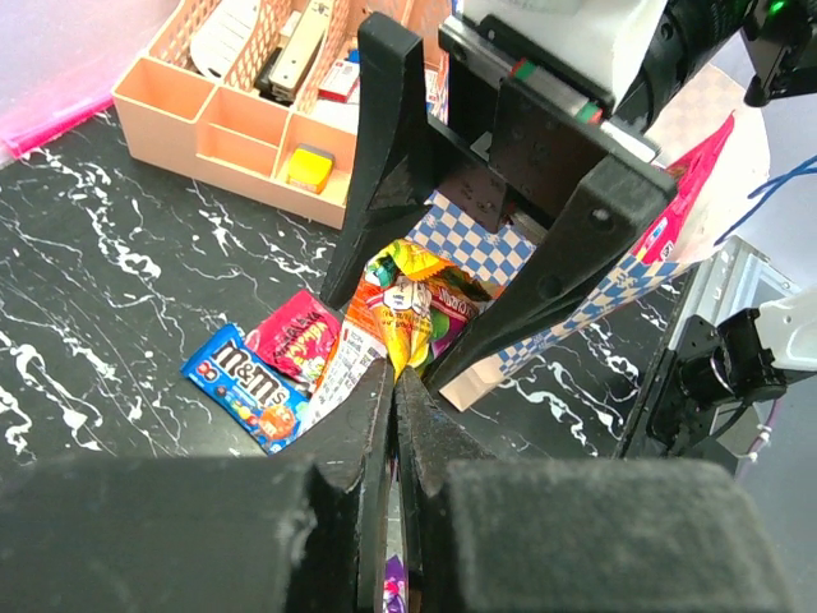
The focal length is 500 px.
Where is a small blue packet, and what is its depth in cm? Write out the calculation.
Pixel: (225, 369)
Opposite edges: (229, 412), (270, 370)
Apparent size = sqrt((270 - 229)**2 + (412 - 370)**2) = 59 px
Real size ~ 5.2 cm
Distance = focal length * real size / apparent size = 500 * 5.2 / 59 = 44.1 cm
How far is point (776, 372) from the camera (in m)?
0.486
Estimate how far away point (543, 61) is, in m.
0.146
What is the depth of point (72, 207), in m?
0.512
